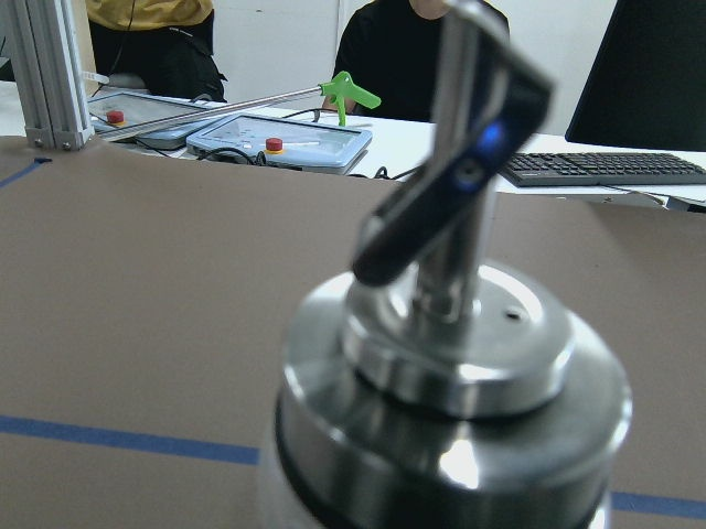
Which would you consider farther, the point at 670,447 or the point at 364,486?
the point at 670,447

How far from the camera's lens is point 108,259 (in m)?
0.40

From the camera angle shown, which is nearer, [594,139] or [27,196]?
[27,196]

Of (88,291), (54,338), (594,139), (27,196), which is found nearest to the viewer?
(54,338)

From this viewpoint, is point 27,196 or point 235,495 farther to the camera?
point 27,196

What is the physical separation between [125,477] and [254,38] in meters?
2.36

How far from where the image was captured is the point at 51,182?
0.51 m

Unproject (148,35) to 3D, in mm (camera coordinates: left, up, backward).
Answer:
(602, 664, -1487)

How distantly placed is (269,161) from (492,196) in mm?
805

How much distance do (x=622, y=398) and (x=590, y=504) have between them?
1.5 centimetres

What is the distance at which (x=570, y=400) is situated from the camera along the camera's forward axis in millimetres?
70

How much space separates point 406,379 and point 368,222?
23mm

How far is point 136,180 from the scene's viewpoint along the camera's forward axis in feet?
1.76

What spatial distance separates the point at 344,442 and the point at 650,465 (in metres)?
0.27

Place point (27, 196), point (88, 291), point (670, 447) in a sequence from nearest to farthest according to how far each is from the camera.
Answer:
point (670, 447) → point (88, 291) → point (27, 196)

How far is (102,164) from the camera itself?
562 mm

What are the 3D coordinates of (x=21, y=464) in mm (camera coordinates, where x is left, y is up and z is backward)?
(156, -95, -239)

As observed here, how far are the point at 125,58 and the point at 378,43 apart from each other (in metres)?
0.77

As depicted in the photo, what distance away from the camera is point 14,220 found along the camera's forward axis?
44.1 centimetres

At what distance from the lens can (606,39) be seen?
59.2 cm

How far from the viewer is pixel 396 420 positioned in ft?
0.21

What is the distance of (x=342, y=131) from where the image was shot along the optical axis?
3.301 ft

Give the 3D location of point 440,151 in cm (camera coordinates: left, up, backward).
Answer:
(-1.1, 1.4, -6.3)
